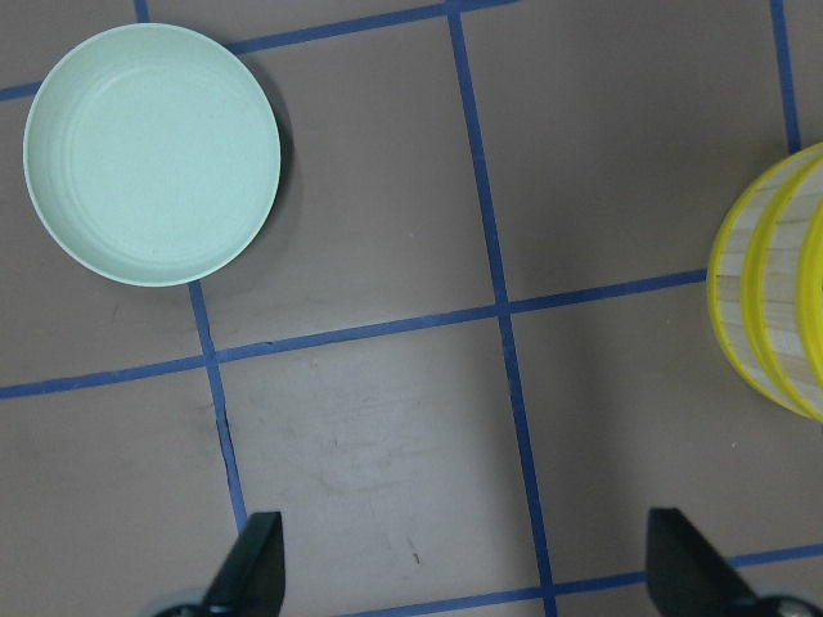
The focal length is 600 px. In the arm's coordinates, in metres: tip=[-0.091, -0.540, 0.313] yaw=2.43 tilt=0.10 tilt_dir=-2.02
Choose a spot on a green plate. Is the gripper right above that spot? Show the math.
Green plate: at (152, 140)
Where the gripper would land: (444, 375)
Offset right in the picture ≈ -0.227 m
Offset up in the picture ≈ 0.193 m
Picture right, in the arm's axes = (cos(yaw), sin(yaw)) = (cos(2.43), sin(2.43)) = (-0.757, 0.653)
Picture up, in the arm's axes = (-sin(yaw), cos(yaw)) = (-0.653, -0.757)
Move = offset right · picture right + offset up · picture up = -0.227 · (-0.757, 0.653) + 0.193 · (-0.653, -0.757) = (0.046, -0.294) m
Goal = tip + move = (-0.091, -0.540) + (0.046, -0.294) = (-0.045, -0.834) m
Distance to move = √(0.046² + (-0.294)²) = 0.298 m
Lined up (within 0.02 m)? 0.298 ≥ 0.02, so no
